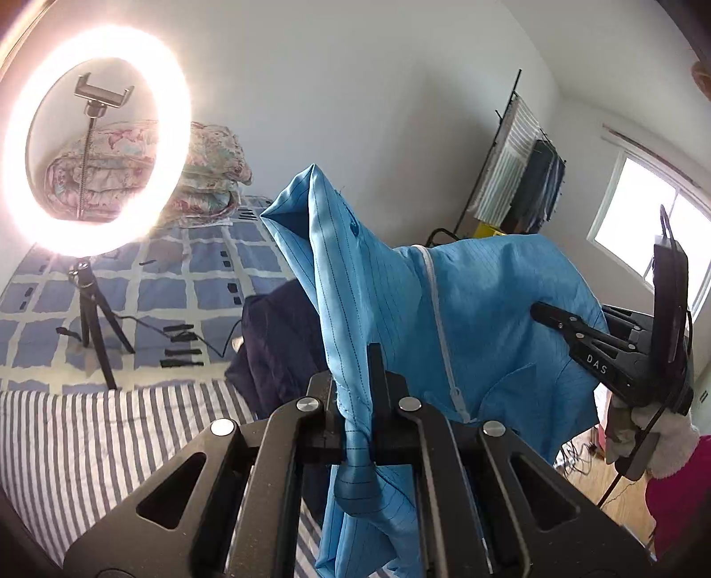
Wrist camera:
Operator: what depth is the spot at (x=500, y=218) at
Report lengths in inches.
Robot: 77.9 in
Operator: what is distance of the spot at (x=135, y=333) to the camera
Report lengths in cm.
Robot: 40.2 cm
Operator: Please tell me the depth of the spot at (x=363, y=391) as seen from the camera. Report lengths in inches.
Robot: 3.2 in
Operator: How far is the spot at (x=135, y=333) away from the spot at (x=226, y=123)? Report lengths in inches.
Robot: 41.3 in
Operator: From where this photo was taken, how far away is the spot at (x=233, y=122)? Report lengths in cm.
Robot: 102.7 cm
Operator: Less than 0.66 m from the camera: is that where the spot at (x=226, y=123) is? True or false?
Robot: false
